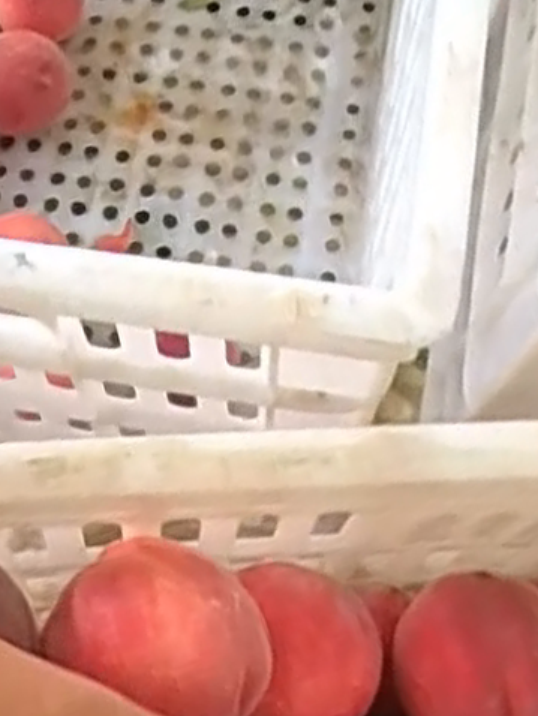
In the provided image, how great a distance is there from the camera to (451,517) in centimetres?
36.8

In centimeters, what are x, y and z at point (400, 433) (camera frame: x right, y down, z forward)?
(3.9, 2.3, 33.3)

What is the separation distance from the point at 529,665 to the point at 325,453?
0.120 meters

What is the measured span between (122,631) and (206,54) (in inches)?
19.32

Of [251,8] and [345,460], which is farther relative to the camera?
[251,8]

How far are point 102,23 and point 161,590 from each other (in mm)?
503

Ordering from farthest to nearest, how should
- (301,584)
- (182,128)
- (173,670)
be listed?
(182,128) > (301,584) > (173,670)

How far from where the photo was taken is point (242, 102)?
28.01 inches

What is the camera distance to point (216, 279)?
33.9 centimetres

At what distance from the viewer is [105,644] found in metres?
0.322

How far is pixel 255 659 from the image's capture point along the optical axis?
1.099 ft

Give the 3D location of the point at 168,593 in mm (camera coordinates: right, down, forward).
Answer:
(-31, 72, 330)

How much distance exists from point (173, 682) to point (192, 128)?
455mm

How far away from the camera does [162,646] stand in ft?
1.052

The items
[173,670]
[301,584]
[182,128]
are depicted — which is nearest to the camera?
[173,670]

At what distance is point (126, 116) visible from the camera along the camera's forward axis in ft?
2.317

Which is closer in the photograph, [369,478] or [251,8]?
[369,478]

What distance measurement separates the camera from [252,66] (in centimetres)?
72.5

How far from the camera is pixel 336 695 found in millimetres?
378

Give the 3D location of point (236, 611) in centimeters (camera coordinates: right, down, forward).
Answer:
(-1.0, 7.9, 33.7)

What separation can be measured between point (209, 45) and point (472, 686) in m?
0.486

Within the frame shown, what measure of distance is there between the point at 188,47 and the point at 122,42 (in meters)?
0.044

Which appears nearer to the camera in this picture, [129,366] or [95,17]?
[129,366]
